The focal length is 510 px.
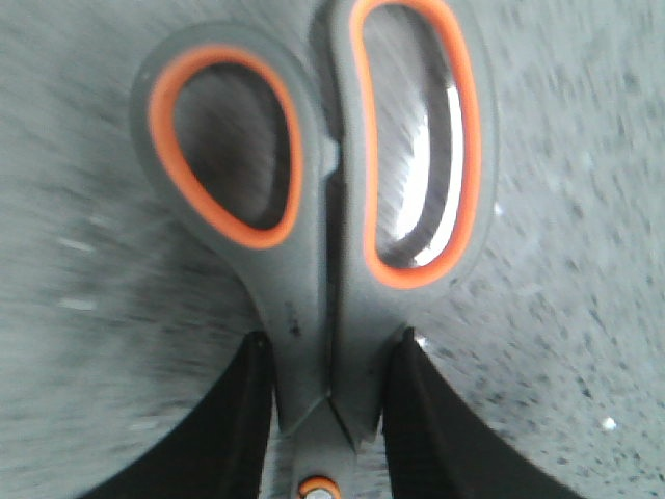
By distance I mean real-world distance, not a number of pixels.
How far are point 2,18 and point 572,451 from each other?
18.7cm

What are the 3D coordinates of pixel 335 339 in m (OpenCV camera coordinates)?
(0.000, 0.024, 0.111)

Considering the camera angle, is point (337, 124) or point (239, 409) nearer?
point (239, 409)

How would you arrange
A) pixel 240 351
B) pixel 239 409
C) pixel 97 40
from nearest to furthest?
pixel 239 409, pixel 240 351, pixel 97 40

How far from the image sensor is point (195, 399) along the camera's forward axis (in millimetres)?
142

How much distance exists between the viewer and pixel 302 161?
111 millimetres

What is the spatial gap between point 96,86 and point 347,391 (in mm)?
95

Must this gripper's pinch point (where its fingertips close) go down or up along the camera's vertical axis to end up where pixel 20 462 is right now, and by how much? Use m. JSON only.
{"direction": "down", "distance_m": 0.032}

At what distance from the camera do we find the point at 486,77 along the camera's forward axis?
0.122m

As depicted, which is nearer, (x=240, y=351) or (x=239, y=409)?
(x=239, y=409)

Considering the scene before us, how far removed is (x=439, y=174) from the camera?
133 mm

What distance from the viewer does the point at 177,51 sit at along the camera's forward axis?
0.385ft

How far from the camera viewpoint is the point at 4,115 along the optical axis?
0.422ft

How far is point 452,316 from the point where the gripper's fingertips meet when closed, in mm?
41

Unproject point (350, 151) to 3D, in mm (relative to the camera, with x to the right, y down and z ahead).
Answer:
(4, -18, 115)

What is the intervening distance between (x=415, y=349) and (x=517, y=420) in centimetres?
5.9

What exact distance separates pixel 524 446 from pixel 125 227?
12.5 cm

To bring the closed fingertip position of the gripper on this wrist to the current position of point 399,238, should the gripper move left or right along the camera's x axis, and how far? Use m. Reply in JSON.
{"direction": "right", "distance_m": 0.018}

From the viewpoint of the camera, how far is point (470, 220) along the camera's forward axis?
12.1cm

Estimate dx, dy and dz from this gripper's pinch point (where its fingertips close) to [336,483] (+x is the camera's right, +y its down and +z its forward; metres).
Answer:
(0.001, 0.026, 0.003)

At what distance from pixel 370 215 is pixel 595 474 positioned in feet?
0.343

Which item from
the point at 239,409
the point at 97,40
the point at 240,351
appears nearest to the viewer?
the point at 239,409

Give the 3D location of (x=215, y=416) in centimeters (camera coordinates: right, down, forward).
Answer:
(-1.8, 2.9, 8.0)

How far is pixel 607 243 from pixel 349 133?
7.6cm

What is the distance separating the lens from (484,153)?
12.2cm

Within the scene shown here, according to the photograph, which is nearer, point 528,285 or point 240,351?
point 240,351

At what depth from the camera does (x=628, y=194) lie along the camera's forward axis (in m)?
0.135
